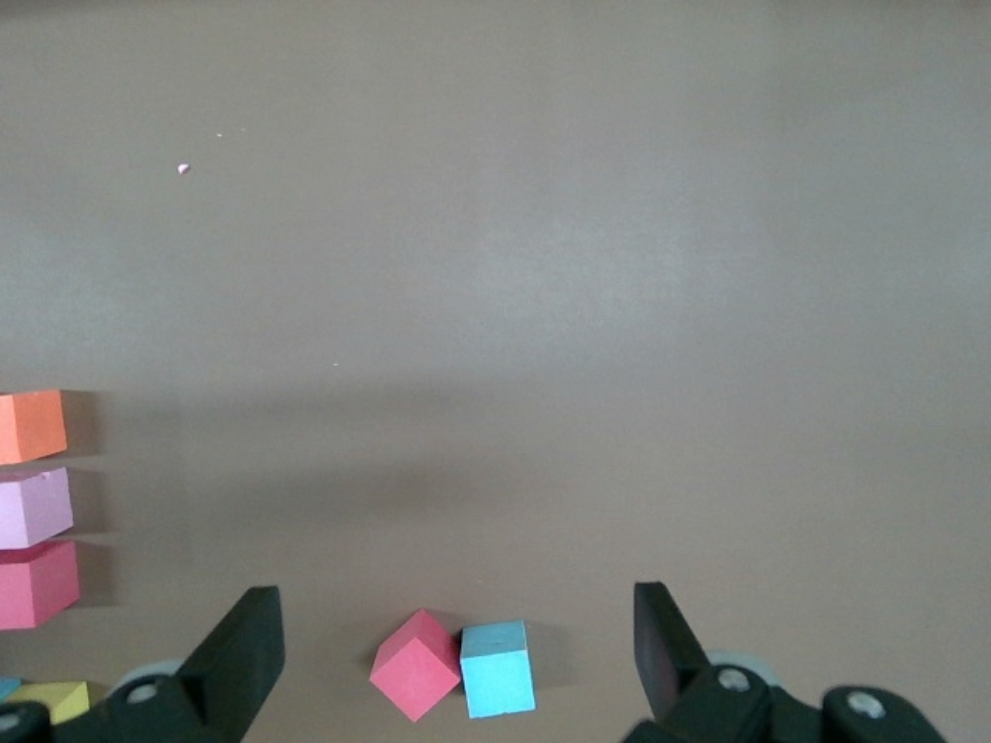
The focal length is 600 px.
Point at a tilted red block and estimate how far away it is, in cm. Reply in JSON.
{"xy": [415, 664], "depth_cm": 54.0}
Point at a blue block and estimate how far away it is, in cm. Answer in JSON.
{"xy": [496, 671], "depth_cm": 54.6}
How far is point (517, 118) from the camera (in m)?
0.559
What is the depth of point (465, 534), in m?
0.589
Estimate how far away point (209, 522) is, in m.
0.583
